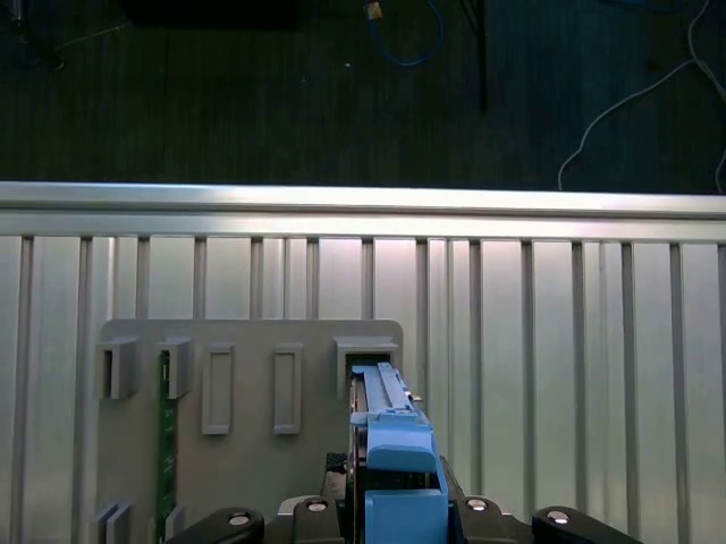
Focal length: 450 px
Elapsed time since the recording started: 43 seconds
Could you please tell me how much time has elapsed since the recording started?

43 seconds have elapsed since the recording started.

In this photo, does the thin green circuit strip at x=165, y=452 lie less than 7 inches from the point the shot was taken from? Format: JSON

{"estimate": false}

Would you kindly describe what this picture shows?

A gripper with a light blue part reaches over a grey slotted plate holding a thin green board, on a ridged silver metal surface with a dark floor and cables beyond.

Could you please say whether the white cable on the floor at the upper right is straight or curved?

It is curved.

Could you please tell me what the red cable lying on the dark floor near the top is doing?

The cable is blue, not red; it's curved.

